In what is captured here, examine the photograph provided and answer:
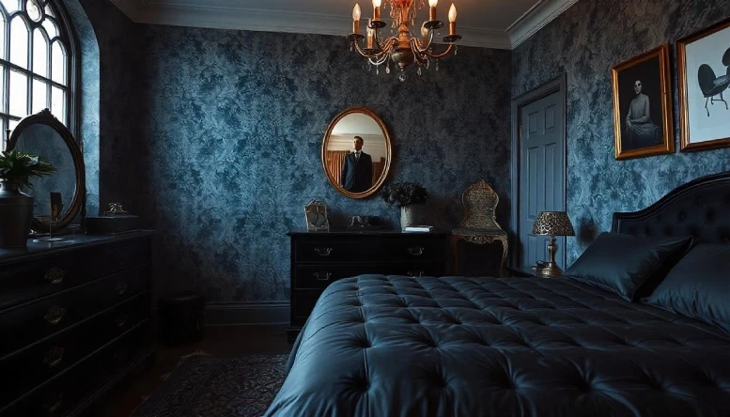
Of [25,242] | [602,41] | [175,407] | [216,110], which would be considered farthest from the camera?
[216,110]

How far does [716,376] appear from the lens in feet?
3.86

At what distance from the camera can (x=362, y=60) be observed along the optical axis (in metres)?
4.05

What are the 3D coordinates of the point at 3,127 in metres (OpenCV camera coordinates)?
(-2.02, -0.45, 2.43)

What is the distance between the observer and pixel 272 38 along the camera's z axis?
3.93 metres

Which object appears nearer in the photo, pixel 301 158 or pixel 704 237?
pixel 704 237

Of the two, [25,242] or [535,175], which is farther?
[535,175]

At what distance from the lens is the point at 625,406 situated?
108cm

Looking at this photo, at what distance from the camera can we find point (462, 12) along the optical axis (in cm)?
378

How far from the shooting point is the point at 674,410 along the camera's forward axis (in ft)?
3.50

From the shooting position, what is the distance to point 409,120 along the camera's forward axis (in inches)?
163

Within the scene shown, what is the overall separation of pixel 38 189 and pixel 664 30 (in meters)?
3.67

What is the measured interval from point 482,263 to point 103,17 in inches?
151

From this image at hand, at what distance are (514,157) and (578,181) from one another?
96cm

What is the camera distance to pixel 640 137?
265cm

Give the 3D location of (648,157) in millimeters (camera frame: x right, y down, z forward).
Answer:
(1711, -309, 2623)

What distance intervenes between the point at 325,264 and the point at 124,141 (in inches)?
76.4

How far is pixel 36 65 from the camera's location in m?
2.74

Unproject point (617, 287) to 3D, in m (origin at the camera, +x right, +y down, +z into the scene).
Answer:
(1.23, 0.38, 2.11)

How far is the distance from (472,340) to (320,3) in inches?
125

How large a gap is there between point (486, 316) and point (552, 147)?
2494 mm

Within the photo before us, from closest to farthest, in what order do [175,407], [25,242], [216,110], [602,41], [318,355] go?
1. [318,355]
2. [25,242]
3. [175,407]
4. [602,41]
5. [216,110]

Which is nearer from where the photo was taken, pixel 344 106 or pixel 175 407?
pixel 175 407
